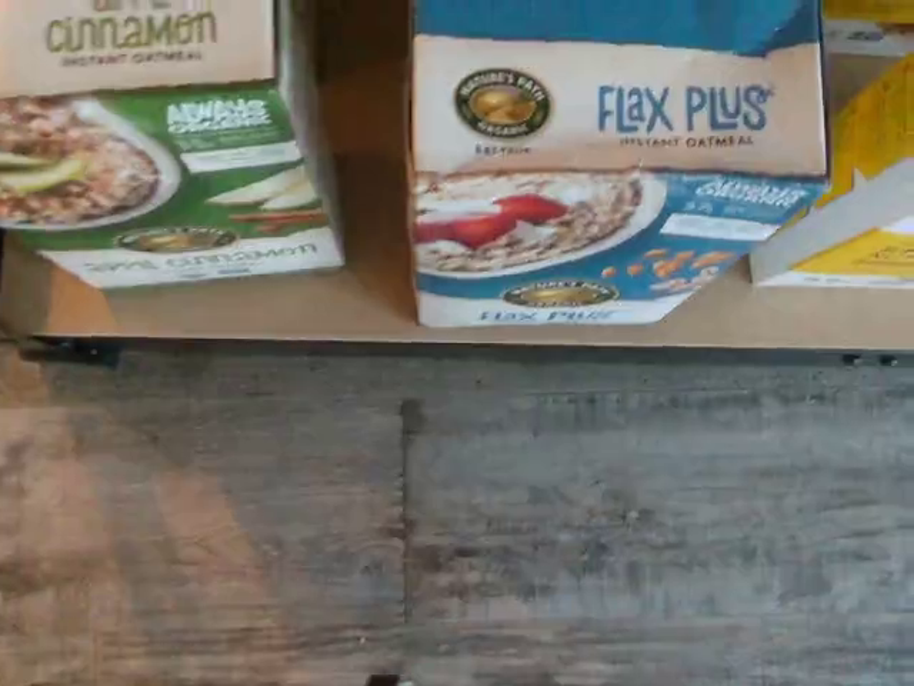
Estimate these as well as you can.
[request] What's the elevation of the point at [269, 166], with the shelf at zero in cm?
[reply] 15.2 centimetres.
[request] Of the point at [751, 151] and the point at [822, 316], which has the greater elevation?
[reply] The point at [751, 151].
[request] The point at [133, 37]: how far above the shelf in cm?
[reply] 20.1 centimetres.
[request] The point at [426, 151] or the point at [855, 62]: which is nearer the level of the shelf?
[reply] The point at [855, 62].
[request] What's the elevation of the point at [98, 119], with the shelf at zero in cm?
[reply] 19.5 centimetres.
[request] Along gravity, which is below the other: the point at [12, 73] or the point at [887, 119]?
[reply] The point at [887, 119].
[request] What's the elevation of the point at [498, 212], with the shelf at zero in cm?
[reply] 17.3 centimetres.
